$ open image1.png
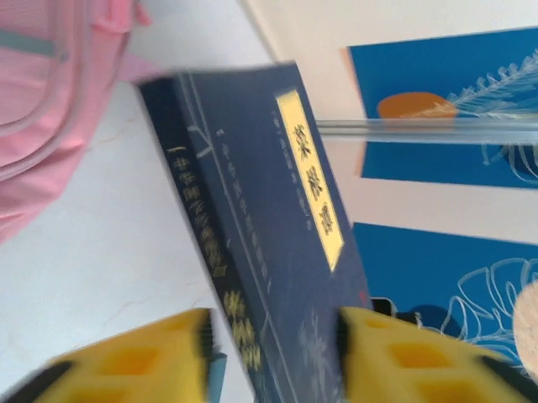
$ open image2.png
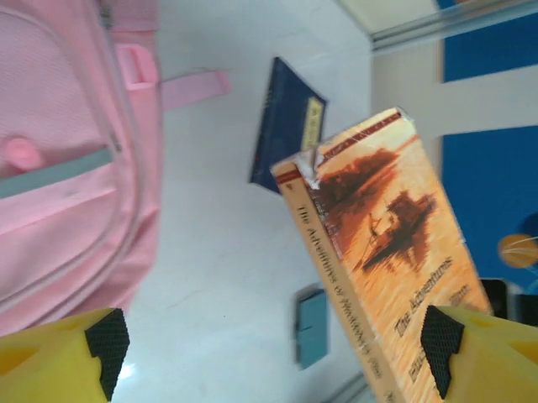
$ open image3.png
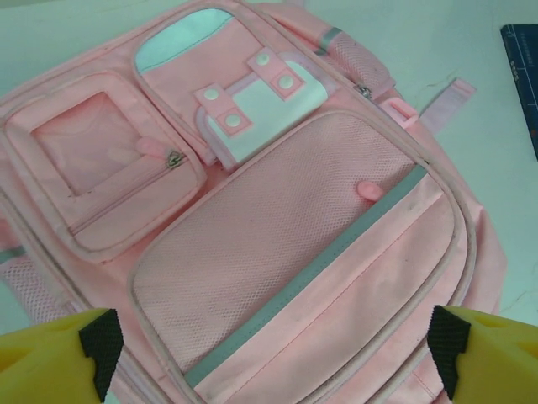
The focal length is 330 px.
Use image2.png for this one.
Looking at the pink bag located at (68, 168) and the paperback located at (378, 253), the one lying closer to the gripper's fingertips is the paperback.
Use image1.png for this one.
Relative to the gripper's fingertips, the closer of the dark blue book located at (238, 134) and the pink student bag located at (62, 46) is the dark blue book.
